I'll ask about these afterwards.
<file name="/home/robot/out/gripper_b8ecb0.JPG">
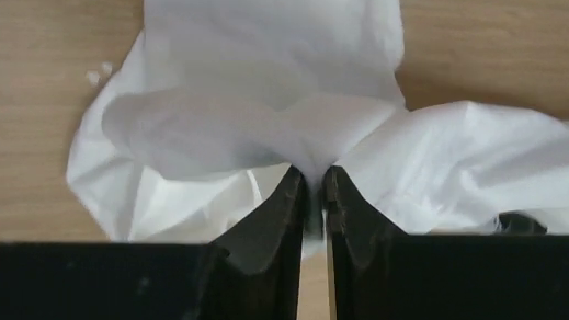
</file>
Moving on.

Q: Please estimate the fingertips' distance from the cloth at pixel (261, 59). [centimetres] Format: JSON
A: {"answer_cm": 14.8}
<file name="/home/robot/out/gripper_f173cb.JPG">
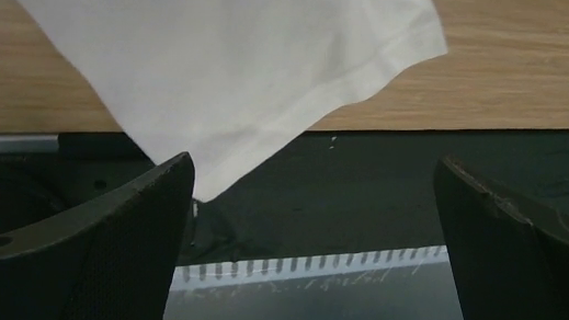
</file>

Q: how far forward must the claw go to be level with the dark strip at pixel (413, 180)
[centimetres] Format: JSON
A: {"answer_cm": 7.9}
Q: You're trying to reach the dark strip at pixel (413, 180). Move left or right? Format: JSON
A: {"answer": "right"}
